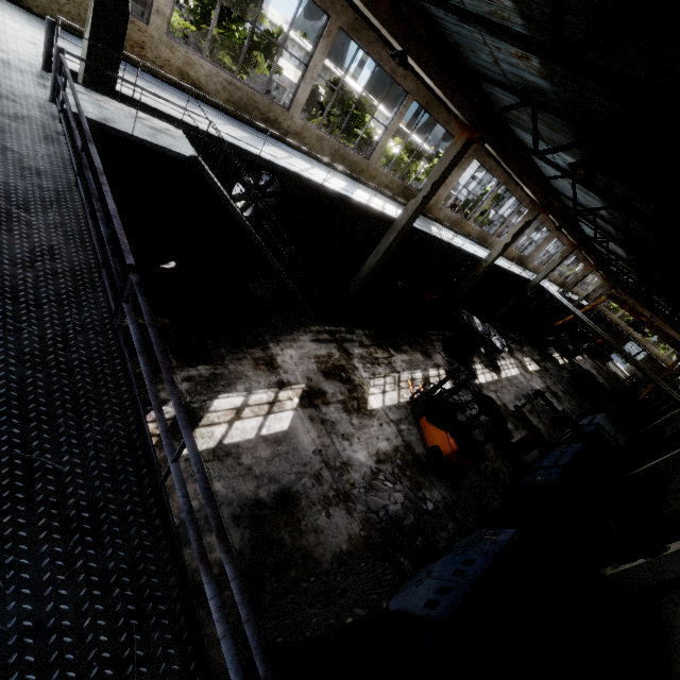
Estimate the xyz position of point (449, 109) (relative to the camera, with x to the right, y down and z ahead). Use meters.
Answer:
(4.48, -9.38, 13.86)

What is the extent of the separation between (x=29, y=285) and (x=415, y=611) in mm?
6564

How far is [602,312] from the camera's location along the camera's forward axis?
55.4 metres

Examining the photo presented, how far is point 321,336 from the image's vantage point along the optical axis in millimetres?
12117

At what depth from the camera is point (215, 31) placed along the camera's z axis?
19.2m

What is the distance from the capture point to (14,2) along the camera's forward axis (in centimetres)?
673

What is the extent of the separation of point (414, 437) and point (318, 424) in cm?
368

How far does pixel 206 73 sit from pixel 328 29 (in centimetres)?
376

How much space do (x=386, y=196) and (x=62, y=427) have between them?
52.4ft

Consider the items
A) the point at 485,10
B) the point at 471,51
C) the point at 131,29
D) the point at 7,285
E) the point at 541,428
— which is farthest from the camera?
the point at 541,428

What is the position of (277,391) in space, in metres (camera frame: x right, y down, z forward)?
(-1.65, 1.37, 9.05)

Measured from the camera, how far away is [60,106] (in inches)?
180

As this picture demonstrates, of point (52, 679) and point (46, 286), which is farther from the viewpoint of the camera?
point (46, 286)

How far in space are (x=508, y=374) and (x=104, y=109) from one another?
21356 millimetres

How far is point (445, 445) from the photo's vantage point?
395 inches

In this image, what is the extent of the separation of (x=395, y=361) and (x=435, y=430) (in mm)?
3838

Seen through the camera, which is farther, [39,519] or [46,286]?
[46,286]

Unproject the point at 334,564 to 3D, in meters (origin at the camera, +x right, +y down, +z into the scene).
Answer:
(-0.11, 4.37, 6.61)

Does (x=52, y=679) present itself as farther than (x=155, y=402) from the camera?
No

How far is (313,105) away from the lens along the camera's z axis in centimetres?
2794

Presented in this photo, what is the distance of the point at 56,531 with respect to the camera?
1.74m

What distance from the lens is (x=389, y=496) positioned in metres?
8.18

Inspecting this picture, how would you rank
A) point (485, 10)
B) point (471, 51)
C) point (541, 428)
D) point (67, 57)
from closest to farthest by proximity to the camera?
point (67, 57) < point (485, 10) < point (471, 51) < point (541, 428)
